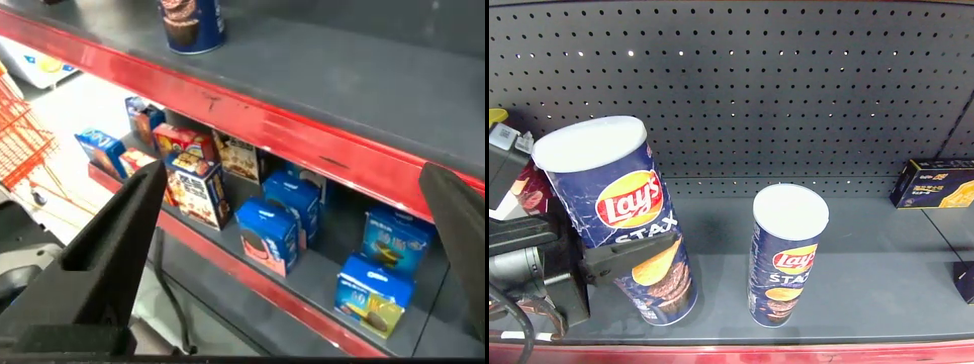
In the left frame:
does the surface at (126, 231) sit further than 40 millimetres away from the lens Yes
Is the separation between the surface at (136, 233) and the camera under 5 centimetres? No
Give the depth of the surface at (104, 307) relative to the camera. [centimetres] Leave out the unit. 7.9
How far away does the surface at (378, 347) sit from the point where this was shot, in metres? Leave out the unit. 0.450
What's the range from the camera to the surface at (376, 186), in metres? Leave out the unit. 0.222
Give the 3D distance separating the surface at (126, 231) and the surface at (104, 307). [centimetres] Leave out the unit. 2.0
